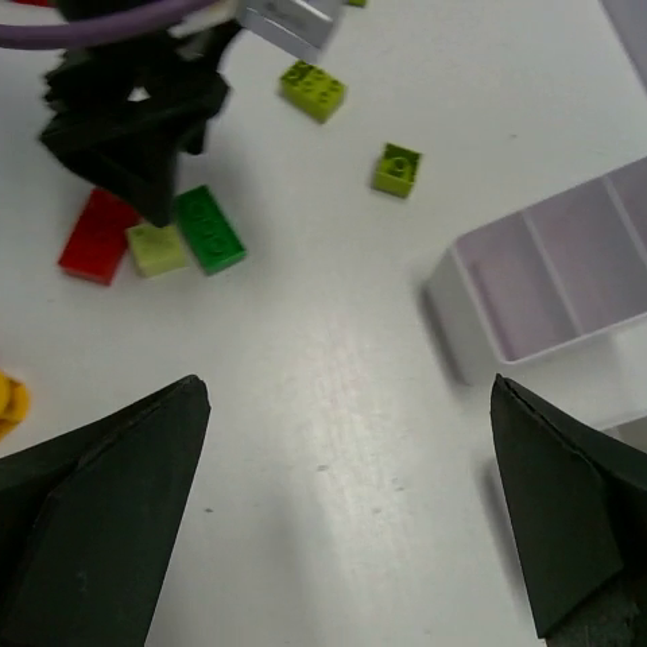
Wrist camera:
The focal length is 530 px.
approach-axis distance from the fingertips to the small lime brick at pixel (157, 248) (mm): 194
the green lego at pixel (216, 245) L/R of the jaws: left
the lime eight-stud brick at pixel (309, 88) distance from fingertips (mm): 357
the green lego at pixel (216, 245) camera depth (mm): 386
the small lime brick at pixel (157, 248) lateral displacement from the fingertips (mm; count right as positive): -145
